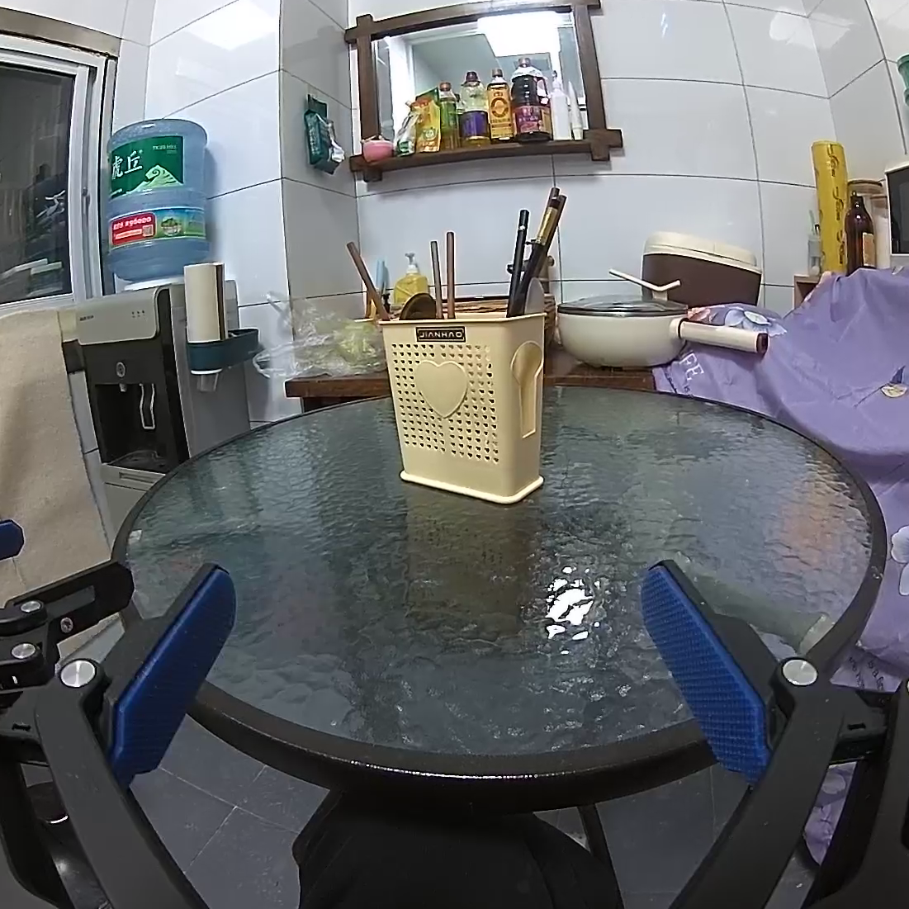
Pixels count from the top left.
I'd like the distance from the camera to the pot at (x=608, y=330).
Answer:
921 mm
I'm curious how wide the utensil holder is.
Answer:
138 mm
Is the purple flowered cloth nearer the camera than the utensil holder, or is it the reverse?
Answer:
the utensil holder
